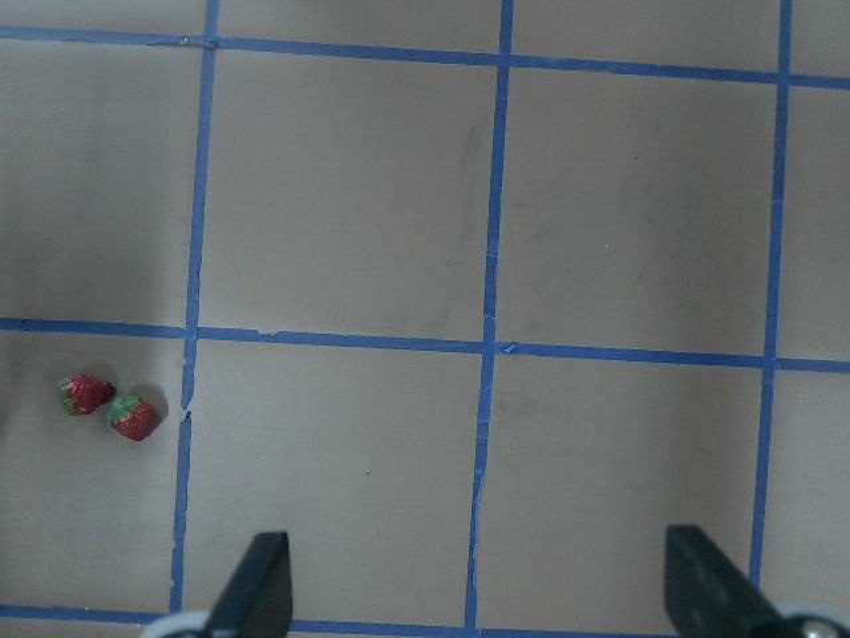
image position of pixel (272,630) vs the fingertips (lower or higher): lower
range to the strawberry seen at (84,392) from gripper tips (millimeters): 426
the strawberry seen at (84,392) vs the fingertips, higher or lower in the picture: higher
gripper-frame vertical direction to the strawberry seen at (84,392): down
